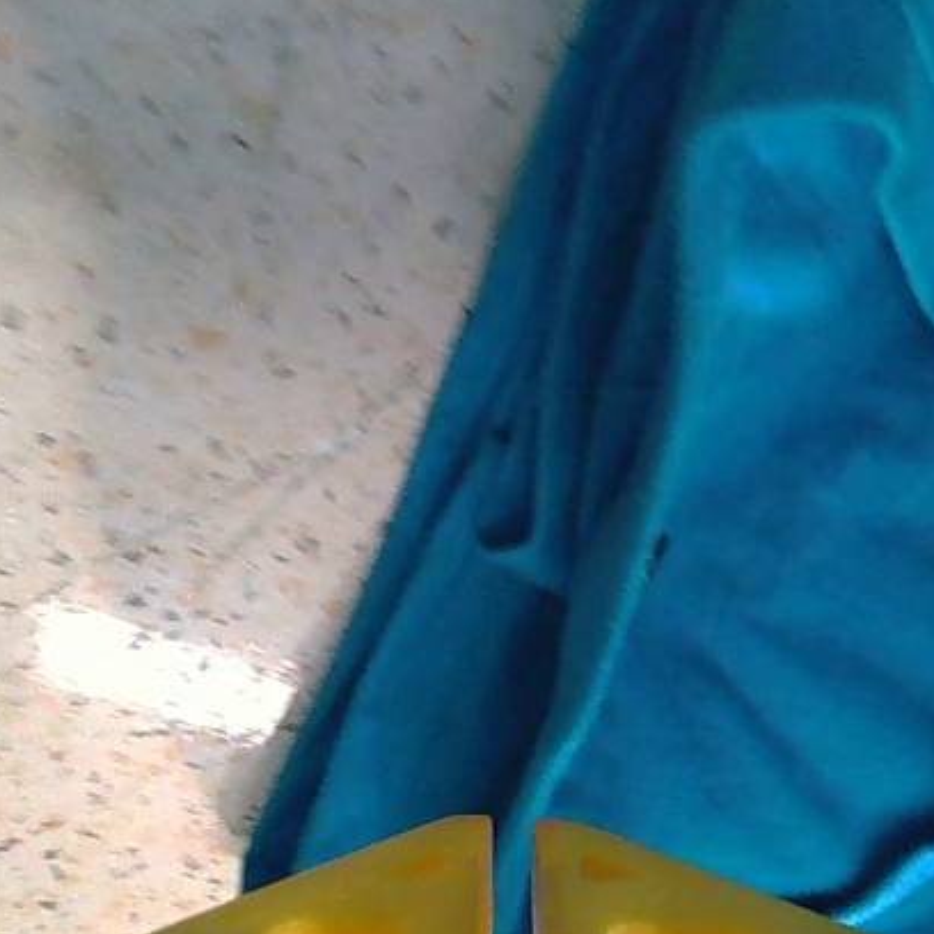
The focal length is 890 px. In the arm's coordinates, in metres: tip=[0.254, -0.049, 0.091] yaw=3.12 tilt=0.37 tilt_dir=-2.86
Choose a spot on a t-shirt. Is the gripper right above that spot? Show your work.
T-shirt: at (843, 518)
Where the gripper would land: (361, 577)
Error right in the picture ≈ 0.089 m
Error up in the picture ≈ 0.009 m
Picture right, in the arm's axes = (cos(yaw), sin(yaw)) = (cos(3.12), sin(3.12)) = (-1.000, 0.022)
Picture up, in the arm's axes = (-sin(yaw), cos(yaw)) = (-0.022, -1.000)
Move = error right · picture right + error up · picture up = 0.089 · (-1.000, 0.022) + 0.009 · (-0.022, -1.000) = (-0.089, -0.007) m
Goal = tip + move = (0.254, -0.049) + (-0.089, -0.007) = (0.165, -0.056) m
Distance to move = √((-0.089)² + (-0.007)²) = 0.089 m
Lined up (within 0.02 m)? 0.089 ≥ 0.02, so no
